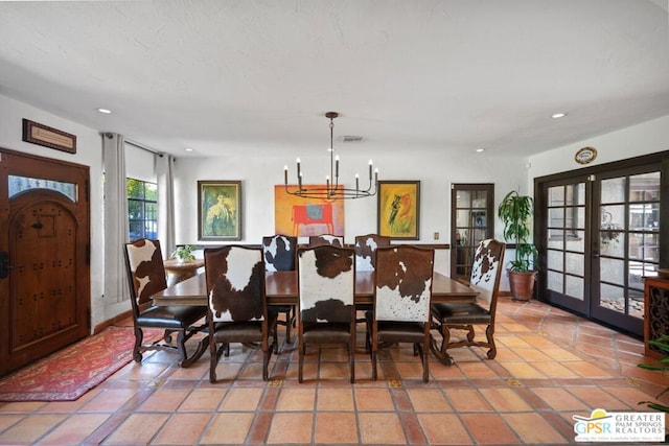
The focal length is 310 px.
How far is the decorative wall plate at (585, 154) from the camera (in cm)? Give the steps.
Endpoints: (574, 155), (597, 155)
Physical size ≈ 29.8 cm
Apparent size = 597 - 574 = 23 px
Distance = focal length * physical size / apparent size = 310 * 29.8 / 23 = 401.7 cm
